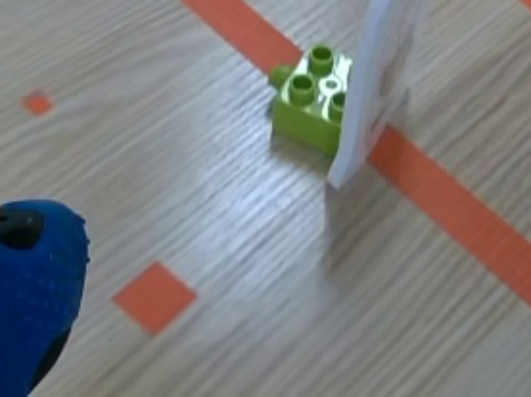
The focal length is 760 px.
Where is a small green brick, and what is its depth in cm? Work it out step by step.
Pixel: (309, 100)
Edge pixels: (298, 141), (314, 46)
Size in the image = √((314 − 298)² + (141 − 46)²) = 96 px
Physical size ≈ 3.5 cm
Depth = focal length × physical size / size in the image = 760 × 3.5 / 96 = 27.7 cm
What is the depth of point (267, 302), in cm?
25.0
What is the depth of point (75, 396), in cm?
22.8
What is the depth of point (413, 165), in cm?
28.3
